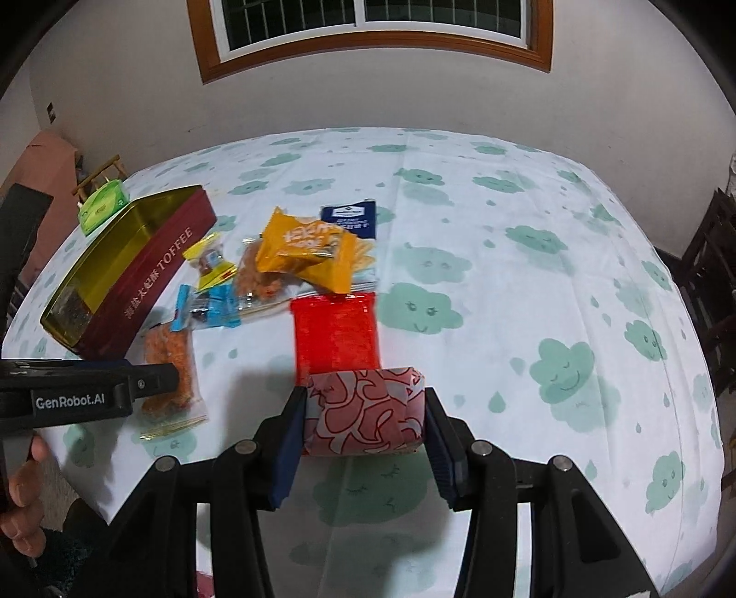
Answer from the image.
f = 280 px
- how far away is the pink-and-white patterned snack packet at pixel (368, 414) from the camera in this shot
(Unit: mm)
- 102 mm
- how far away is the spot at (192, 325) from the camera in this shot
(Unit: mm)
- 194 mm
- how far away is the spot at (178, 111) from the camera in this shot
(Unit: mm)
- 939 mm
